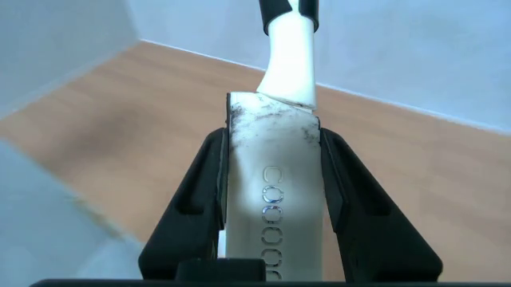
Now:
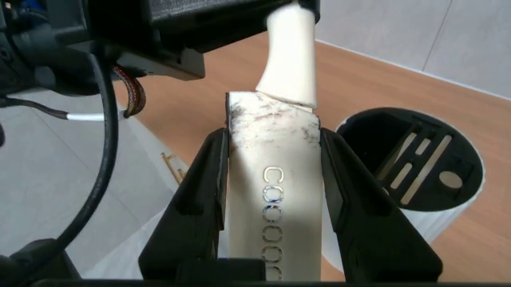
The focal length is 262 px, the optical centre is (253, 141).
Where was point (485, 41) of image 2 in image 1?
[359, 56]
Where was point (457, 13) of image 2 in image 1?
[333, 34]
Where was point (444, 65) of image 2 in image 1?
[335, 77]
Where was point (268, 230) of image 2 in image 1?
moved
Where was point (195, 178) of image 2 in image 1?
on the gripper
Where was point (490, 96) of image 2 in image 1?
[375, 101]
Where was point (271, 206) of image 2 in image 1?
moved
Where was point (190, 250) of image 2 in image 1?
on the gripper
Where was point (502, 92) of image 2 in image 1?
[382, 96]
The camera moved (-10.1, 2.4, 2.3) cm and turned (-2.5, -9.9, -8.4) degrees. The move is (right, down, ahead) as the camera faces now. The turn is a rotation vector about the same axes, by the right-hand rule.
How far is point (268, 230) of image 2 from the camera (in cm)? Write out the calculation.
Match in image 1: it moved, so can't triangulate
Depth by eye ~ 11.2 cm
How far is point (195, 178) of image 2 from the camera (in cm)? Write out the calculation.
Match in image 1: it moves with the camera, so can't triangulate
Depth by eye ~ 9.8 cm
